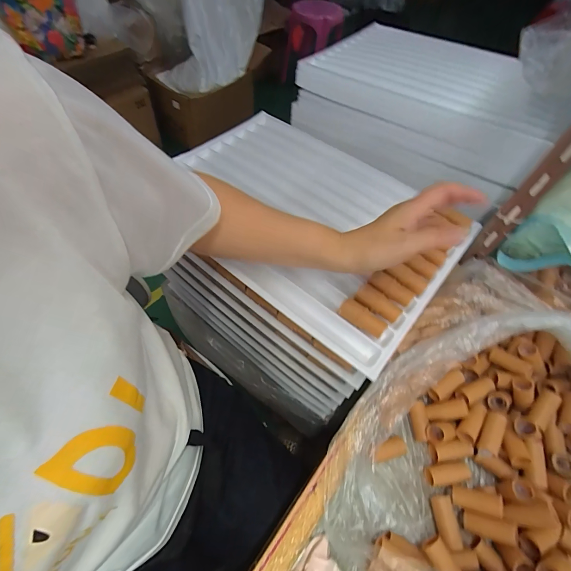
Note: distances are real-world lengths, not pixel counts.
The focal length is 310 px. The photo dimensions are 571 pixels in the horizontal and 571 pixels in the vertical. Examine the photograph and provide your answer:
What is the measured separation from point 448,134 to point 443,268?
223mm

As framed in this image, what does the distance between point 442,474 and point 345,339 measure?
7.24 inches

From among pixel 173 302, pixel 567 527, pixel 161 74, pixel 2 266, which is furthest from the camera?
pixel 161 74

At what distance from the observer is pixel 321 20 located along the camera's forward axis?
1.950 meters

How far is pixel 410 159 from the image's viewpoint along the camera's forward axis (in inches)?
21.73

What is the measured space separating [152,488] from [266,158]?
19.39 inches

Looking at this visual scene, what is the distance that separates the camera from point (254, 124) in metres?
0.600

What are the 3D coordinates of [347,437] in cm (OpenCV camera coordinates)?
(7.0, 17.3, 35.8)

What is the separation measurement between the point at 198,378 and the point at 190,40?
177.8 centimetres

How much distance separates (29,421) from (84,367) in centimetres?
3.4

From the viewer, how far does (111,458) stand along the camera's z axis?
0.660 ft

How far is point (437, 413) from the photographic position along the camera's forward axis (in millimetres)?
383

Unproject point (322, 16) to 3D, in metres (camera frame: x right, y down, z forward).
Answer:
(0.229, -1.650, 1.930)

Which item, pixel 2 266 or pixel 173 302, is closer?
pixel 2 266

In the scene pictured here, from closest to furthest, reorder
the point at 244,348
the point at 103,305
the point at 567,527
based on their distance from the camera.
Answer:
the point at 103,305 < the point at 567,527 < the point at 244,348

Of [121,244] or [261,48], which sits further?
[261,48]

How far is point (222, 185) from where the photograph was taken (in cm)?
35.1

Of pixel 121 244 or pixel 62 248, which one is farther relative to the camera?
pixel 121 244

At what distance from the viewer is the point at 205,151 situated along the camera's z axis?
544 millimetres

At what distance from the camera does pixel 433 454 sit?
0.381 meters

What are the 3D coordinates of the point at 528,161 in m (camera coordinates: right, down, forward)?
(0.349, -0.179, 0.452)

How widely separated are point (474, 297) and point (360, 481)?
26.7 centimetres

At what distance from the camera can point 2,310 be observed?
0.138 meters
